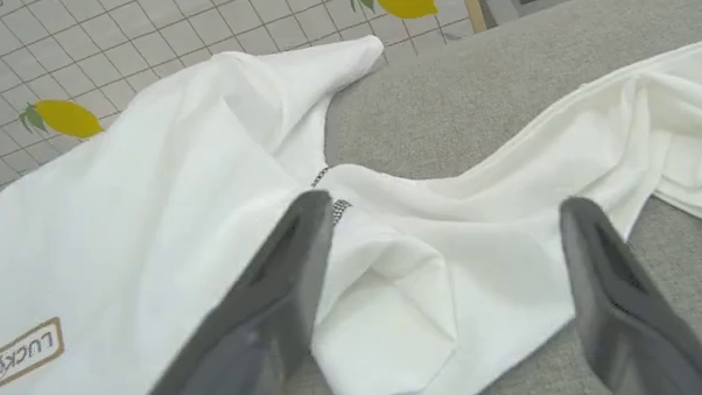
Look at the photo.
Depth of pixel <657, 340> from the viewer? Answer: Approximately 7.2 centimetres
Depth of pixel <349, 319> from the viewer? Answer: Approximately 21.8 centimetres
Depth of pixel <394, 169> from the viewer? Answer: Approximately 28.6 centimetres
Depth of pixel <556, 324> from the viewer? Answer: Approximately 19.1 centimetres
Depth of pixel <81, 86> from the viewer? Answer: Approximately 95.1 centimetres
Depth of pixel <287, 36> from the viewer? Answer: Approximately 87.2 centimetres
What's the camera depth reading for pixel <28, 380>? Answer: Approximately 26.2 centimetres
